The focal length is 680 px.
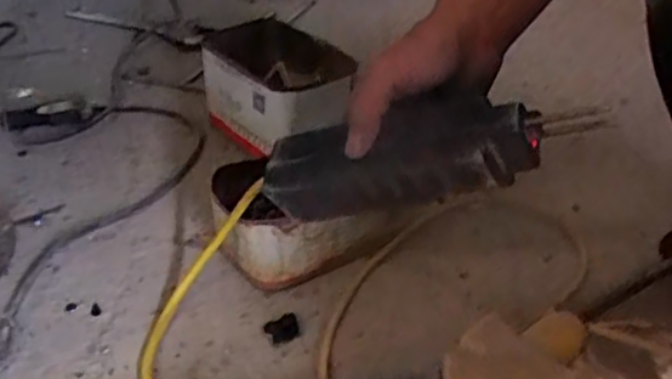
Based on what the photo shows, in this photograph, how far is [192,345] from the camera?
551 mm

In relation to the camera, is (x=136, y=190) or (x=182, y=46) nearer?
(x=136, y=190)

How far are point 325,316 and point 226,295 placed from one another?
0.089 meters

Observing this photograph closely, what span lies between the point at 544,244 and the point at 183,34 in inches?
23.83

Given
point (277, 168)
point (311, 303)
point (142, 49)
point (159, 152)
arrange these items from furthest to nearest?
point (142, 49) > point (159, 152) > point (311, 303) > point (277, 168)

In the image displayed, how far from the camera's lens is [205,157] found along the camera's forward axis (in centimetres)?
75.5

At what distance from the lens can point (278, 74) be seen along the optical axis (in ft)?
2.493

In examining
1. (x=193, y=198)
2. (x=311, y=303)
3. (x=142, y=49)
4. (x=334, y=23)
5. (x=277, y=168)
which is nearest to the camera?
(x=277, y=168)

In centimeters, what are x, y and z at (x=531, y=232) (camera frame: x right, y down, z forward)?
(20.1, 4.4, 69.8)

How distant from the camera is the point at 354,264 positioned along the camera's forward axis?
0.631 meters

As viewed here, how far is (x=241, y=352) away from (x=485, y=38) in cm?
30.6

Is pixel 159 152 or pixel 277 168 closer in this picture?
pixel 277 168

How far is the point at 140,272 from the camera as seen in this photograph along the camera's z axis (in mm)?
620

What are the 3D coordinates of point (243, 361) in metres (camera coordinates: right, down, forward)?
(-0.074, 0.137, 0.541)

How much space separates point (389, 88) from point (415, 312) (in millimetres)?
240

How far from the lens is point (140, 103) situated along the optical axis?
0.867 metres

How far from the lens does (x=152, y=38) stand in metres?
1.002

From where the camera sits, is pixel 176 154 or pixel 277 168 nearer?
pixel 277 168

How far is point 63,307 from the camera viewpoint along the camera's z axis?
582mm

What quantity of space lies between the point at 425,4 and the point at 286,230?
78.0 centimetres

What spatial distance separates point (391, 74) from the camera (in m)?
0.432

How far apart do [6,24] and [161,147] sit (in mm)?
433

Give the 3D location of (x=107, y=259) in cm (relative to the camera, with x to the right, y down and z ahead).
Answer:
(-21.1, 6.4, 62.9)
